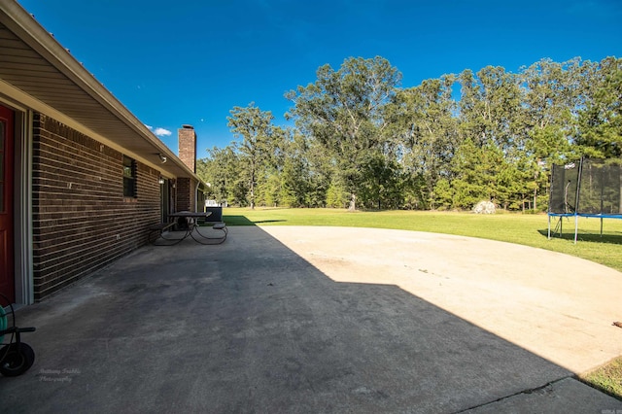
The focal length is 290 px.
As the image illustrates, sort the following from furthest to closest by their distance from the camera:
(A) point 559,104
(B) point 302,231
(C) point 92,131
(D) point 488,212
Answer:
1. (A) point 559,104
2. (D) point 488,212
3. (B) point 302,231
4. (C) point 92,131

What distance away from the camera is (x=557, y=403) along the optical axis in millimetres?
1750

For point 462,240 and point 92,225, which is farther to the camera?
point 462,240

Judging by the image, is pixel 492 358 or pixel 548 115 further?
pixel 548 115

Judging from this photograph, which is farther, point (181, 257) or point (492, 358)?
point (181, 257)

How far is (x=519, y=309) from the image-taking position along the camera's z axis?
341 centimetres

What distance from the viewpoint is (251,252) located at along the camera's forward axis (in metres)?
7.09

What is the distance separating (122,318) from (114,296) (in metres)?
0.87

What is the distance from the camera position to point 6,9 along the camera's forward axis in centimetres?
170

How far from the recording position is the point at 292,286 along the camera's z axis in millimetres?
4277

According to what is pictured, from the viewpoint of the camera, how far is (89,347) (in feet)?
7.92

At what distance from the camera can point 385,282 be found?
4.54 metres

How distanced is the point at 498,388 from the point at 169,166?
395 inches

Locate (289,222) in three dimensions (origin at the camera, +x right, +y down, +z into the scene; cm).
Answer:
(-132, 91, 1775)

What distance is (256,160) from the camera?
4238 centimetres

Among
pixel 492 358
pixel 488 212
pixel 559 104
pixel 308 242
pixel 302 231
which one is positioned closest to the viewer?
pixel 492 358

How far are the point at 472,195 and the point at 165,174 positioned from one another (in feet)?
99.8

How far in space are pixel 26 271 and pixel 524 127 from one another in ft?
147

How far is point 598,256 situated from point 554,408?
7586mm

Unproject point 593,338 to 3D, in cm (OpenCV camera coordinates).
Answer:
(256, 120, 266)

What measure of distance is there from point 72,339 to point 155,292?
1.38 m

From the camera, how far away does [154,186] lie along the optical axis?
30.2 ft

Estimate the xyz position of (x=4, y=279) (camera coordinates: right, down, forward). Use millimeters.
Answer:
(-3306, 781, 3160)
